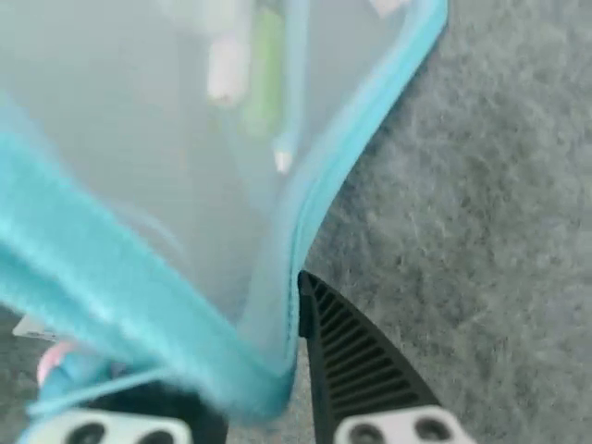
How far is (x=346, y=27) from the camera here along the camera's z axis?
0.183m

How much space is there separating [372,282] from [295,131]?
0.077 meters

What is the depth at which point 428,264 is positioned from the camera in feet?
0.647

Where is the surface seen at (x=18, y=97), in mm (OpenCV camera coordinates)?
(-106, -46, 155)

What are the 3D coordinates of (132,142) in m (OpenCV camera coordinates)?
(-0.066, -0.030, 0.160)

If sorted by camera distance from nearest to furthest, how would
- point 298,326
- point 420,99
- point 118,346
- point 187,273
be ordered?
point 118,346
point 298,326
point 187,273
point 420,99

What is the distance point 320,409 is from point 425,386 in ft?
0.068

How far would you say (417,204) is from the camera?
0.198 m

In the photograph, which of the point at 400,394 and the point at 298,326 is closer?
the point at 400,394

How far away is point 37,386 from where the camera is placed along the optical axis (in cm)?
16.9

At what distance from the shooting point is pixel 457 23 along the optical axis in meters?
0.207

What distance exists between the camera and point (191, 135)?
165 mm

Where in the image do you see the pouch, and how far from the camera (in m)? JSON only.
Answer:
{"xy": [139, 139], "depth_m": 0.161}

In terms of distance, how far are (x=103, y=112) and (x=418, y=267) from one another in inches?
5.89

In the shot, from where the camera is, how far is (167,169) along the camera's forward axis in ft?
0.527

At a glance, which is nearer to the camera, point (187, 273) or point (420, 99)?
point (187, 273)

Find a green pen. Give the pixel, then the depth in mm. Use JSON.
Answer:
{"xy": [266, 69], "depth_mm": 173}

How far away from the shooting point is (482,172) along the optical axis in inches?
8.03

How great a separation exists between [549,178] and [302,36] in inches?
5.49
